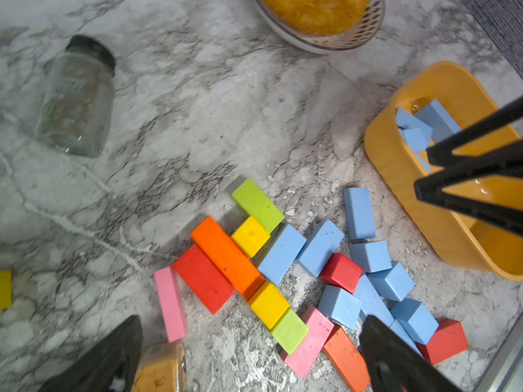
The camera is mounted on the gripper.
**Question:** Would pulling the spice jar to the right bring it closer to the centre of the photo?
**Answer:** yes

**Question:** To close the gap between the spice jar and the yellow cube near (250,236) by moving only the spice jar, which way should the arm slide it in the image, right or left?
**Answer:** right

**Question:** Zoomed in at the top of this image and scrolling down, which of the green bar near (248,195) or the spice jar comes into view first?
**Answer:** the spice jar

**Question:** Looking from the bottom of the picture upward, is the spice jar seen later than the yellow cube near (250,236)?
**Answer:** yes

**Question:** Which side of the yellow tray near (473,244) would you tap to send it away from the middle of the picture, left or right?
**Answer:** left

